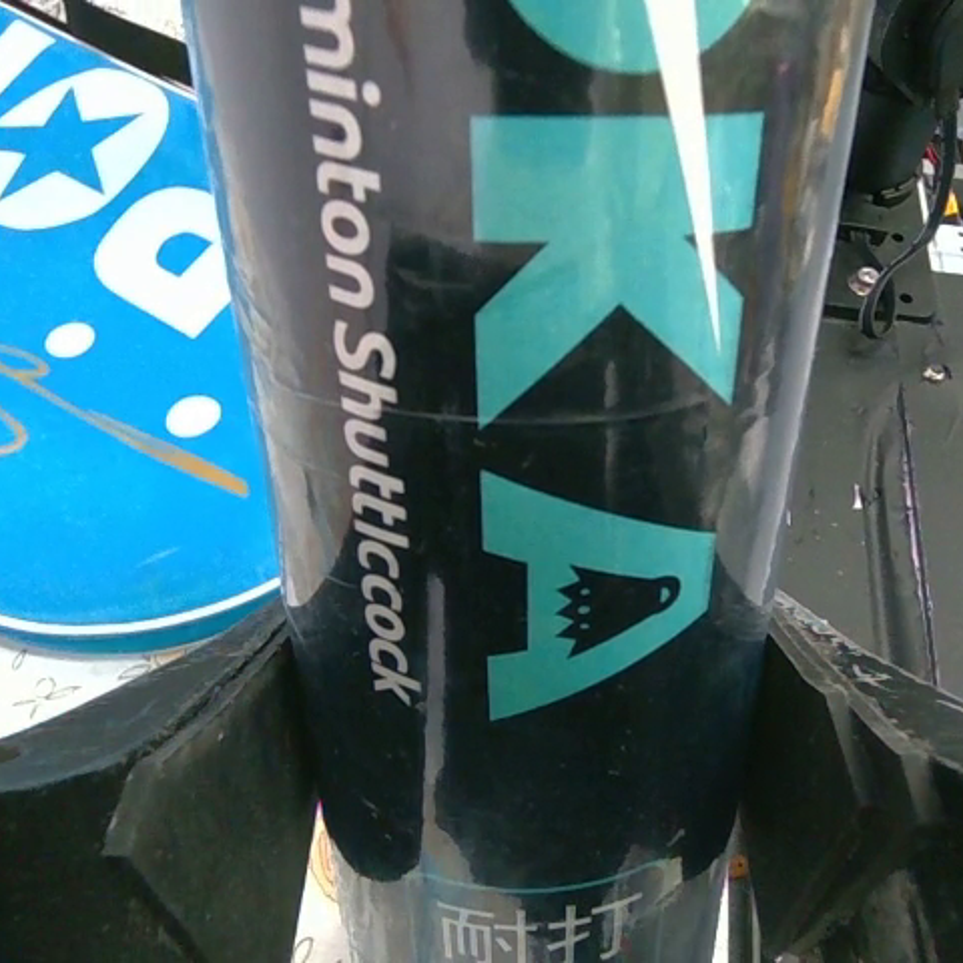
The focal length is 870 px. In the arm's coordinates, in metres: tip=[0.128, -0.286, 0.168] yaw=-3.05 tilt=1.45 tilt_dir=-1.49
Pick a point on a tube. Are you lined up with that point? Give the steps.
Tube: pixel (524, 175)
Spot straight below the gripper: (523, 805)
Offset right in the picture ≈ -0.005 m
Offset up in the picture ≈ -0.012 m (measured in the arm's xy plane; from this camera angle, the point appears above the landing spot)
Picture right, in the arm's axes = (cos(yaw), sin(yaw)) = (cos(-3.05), sin(-3.05)) = (-0.996, -0.091)
Picture up, in the arm's axes = (-sin(yaw), cos(yaw)) = (0.091, -0.996)
Move = offset right × picture right + offset up × picture up = -0.005 × (-0.996, -0.091) + (-0.012) × (0.091, -0.996) = (0.004, 0.012) m
Target = tip + move = (0.128, -0.286) + (0.004, 0.012) = (0.132, -0.274) m
Length of the move = √(0.004² + 0.012²) = 0.013 m
Lined up (within 0.02 m)? 0.013 < 0.02, so yes
